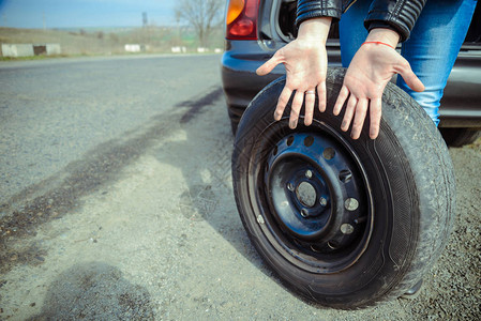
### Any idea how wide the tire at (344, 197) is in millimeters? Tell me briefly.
In reality, the tire at (344, 197) is 499 mm wide.

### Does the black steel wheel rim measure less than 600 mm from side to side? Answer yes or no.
yes

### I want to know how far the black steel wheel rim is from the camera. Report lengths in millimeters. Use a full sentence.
The range from the camera to the black steel wheel rim is 845 mm.

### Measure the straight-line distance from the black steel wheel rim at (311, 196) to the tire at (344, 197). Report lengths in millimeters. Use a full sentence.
The distance from the black steel wheel rim at (311, 196) to the tire at (344, 197) is 109 mm.

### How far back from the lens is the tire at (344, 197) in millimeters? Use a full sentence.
From where the picture was taken, the tire at (344, 197) is about 749 mm away.

